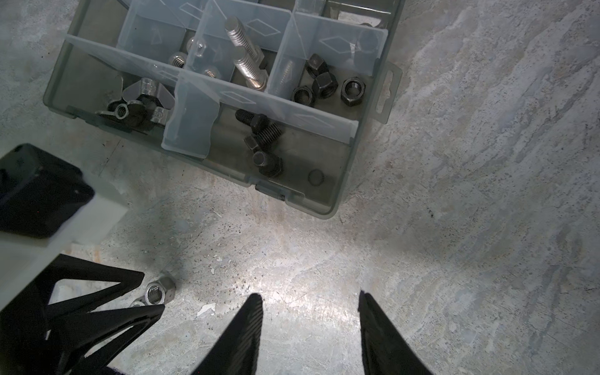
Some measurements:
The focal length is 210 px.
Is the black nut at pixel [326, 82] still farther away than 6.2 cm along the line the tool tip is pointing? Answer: Yes.
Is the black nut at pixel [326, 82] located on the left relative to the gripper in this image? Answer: No.
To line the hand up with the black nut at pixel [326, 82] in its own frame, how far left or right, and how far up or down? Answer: Right 1.9 cm / up 7.9 cm.
